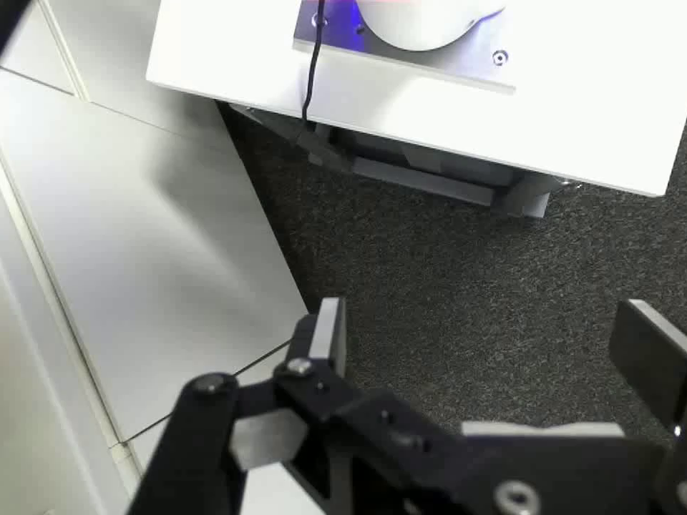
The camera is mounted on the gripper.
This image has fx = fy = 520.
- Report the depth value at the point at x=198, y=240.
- Roughly 90.0 centimeters
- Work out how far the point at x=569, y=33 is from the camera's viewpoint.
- Roughly 52.0 centimeters
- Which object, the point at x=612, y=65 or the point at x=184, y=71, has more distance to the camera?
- The point at x=184, y=71
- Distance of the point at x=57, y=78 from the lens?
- Roughly 71.8 centimeters
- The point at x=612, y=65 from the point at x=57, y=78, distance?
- Roughly 67.6 centimeters
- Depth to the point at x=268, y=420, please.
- Roughly 11.3 centimeters
